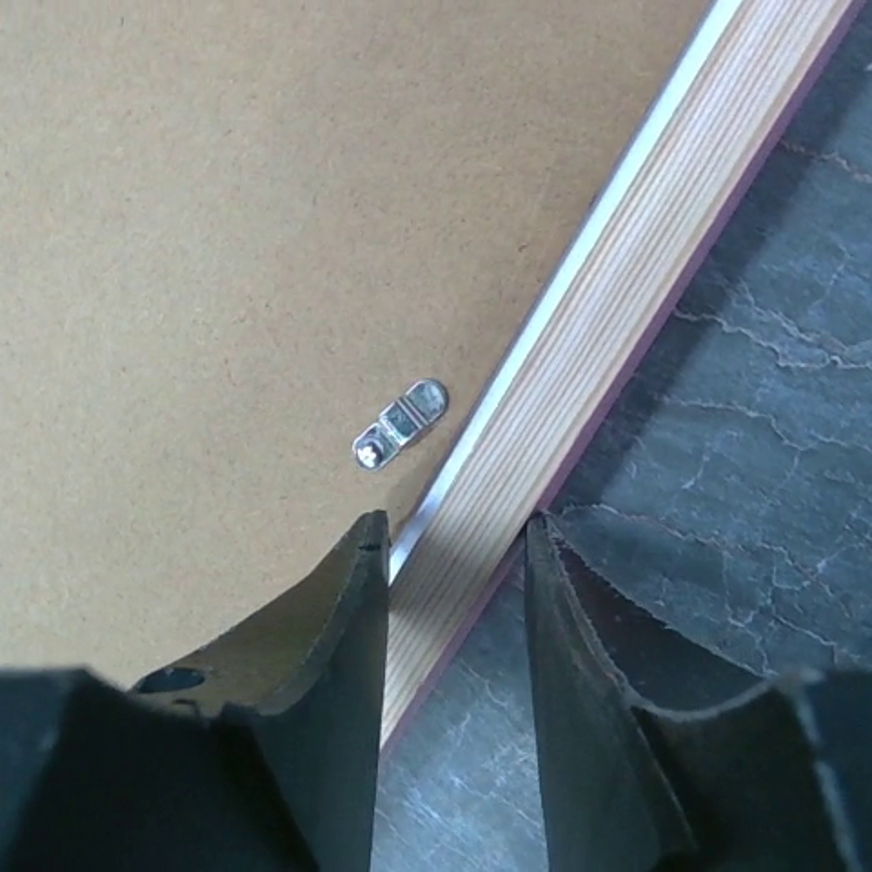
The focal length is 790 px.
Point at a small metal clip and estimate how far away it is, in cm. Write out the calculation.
Position in the image: (418, 409)
Edge pixels: (357, 459), (444, 388)
Apparent size = √((444 - 357)² + (459 - 388)²) = 112 px
Actual size ≈ 2.3 cm
Depth = focal length · actual size / apparent size = 790 · 2.3 / 112 = 16.2 cm
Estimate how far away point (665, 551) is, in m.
0.15
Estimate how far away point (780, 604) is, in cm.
14.5
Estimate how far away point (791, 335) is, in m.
0.14
